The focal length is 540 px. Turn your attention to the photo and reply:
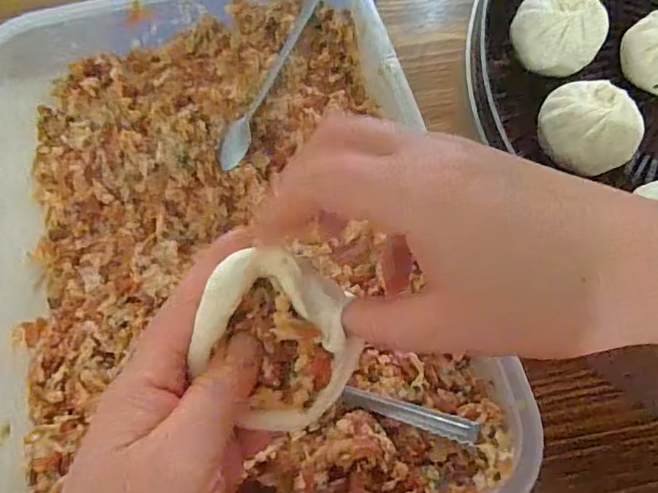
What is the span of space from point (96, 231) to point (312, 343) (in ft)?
0.788

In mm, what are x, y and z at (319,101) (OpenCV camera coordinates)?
(-6, -102, 381)

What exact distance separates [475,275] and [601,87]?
251 millimetres

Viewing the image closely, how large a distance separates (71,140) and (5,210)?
0.500 feet

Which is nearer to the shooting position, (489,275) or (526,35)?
(489,275)

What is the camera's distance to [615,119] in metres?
0.334

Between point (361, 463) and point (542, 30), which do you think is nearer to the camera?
point (361, 463)

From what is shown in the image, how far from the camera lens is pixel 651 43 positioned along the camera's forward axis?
1.222 feet

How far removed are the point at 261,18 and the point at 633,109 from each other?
0.880 feet

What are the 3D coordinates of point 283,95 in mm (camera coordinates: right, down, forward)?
(-32, -107, 387)

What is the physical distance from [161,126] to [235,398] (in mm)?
249

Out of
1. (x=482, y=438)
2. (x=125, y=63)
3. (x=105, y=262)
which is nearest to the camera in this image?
(x=482, y=438)

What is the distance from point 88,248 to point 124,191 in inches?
1.80

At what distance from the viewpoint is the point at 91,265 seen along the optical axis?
0.375 m

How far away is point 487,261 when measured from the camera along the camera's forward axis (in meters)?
0.165

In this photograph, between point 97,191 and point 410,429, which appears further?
point 97,191

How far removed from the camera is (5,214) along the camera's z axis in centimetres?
49.6

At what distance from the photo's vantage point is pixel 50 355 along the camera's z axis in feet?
1.100

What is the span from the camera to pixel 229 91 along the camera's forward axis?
0.389m

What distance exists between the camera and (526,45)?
0.388m

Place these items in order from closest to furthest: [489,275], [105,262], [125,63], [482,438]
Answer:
1. [489,275]
2. [482,438]
3. [105,262]
4. [125,63]

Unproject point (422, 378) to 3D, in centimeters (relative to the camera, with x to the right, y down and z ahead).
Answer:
(5.1, 7.2, 29.4)

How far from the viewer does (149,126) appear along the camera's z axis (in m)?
0.393
